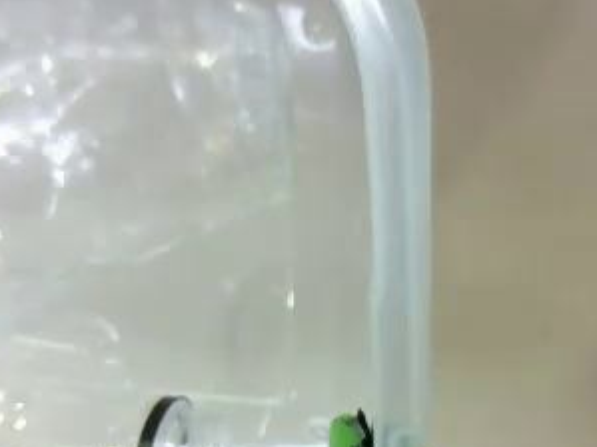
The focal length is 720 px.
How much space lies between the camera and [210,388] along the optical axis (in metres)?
0.282

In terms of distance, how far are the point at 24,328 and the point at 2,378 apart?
25 mm

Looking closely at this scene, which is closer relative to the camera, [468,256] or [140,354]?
[140,354]

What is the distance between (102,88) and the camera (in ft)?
0.870

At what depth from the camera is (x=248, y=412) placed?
0.916 feet

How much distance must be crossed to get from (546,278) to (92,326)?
0.207 meters

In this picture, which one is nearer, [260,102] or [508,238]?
[260,102]

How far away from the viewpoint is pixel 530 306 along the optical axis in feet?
1.102

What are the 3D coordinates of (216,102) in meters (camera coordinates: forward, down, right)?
(0.259, -0.044, -0.030)

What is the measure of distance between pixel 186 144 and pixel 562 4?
0.166m

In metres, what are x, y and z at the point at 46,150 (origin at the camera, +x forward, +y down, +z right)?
(0.277, -0.030, -0.100)

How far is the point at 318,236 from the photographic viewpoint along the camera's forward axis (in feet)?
0.881

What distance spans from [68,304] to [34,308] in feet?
0.054

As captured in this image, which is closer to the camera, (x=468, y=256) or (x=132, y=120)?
(x=132, y=120)

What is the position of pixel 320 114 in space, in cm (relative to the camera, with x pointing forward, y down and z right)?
(25.3, -3.8, 0.7)

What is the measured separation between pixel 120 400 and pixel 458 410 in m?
0.177

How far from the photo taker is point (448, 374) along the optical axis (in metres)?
0.357

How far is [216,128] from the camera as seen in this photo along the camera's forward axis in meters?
0.262

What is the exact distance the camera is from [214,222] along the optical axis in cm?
27.5

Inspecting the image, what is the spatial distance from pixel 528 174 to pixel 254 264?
5.17 inches

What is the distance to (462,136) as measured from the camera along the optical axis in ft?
1.032

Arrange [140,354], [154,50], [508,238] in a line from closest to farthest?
[154,50] → [140,354] → [508,238]

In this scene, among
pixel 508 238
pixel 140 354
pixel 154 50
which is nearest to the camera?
pixel 154 50
